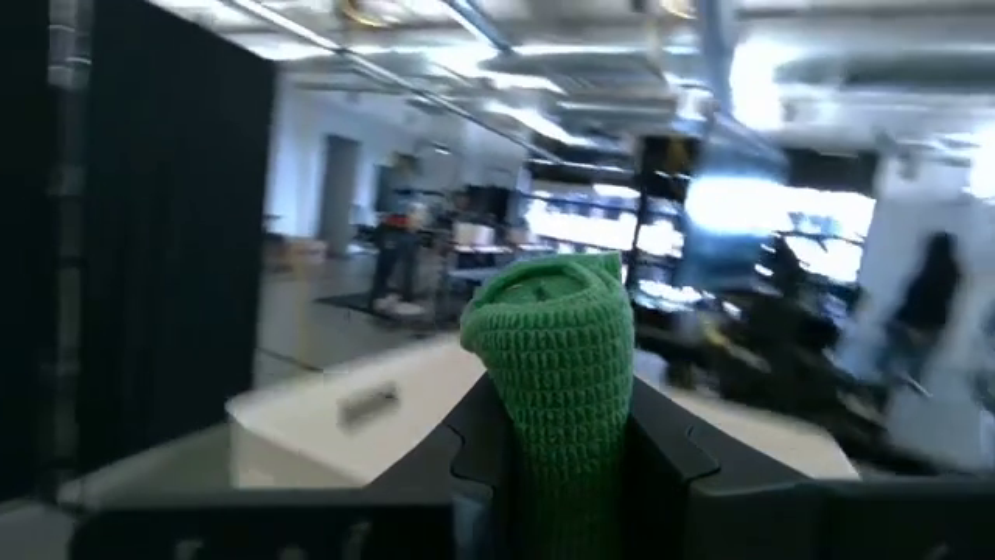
[INFO] hand-frame displacement to the green roll: left by 3 millimeters, then up by 25 millimeters, then back by 28 millimeters
